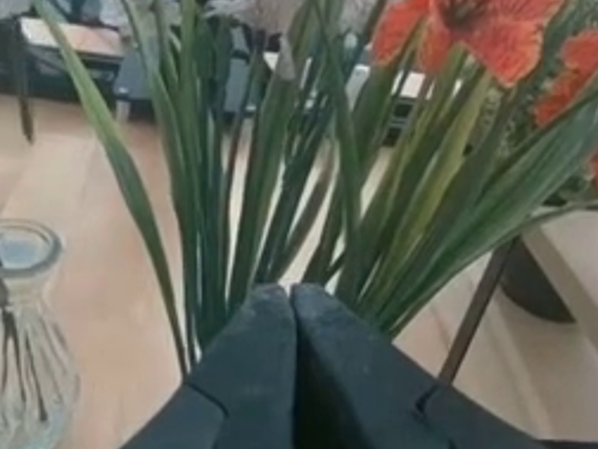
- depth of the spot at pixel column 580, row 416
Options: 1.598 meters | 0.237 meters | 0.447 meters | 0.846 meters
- 0.447 meters
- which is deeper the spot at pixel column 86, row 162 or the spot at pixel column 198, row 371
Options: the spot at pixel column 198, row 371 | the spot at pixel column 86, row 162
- the spot at pixel column 86, row 162
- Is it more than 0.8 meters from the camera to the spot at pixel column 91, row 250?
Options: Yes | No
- No
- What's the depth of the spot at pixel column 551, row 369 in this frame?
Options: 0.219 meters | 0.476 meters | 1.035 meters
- 0.476 meters
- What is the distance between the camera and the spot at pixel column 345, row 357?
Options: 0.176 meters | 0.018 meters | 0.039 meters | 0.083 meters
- 0.083 meters
